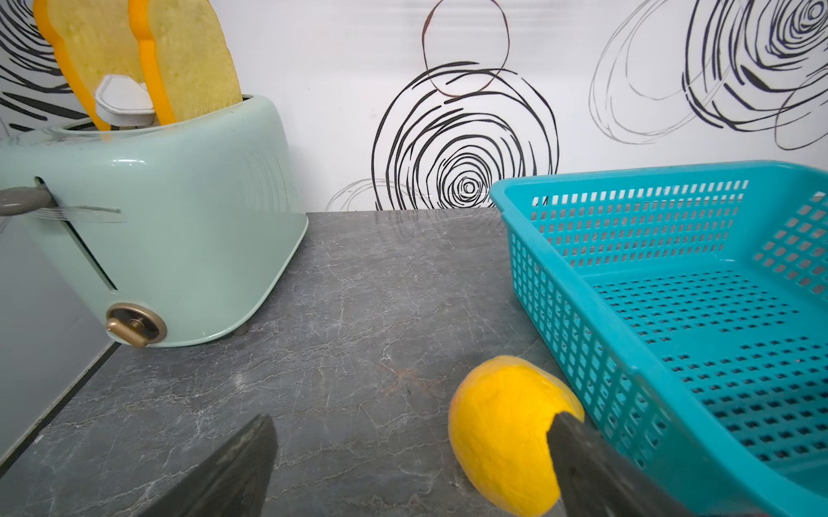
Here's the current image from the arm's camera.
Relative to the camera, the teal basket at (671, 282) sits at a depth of 32.0 cm.
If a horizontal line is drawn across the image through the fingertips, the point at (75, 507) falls below it.
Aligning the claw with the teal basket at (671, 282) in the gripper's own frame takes 28.8 cm right and 7.6 cm down.
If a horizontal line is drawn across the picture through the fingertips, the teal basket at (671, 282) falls above it.
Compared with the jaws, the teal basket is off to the right.
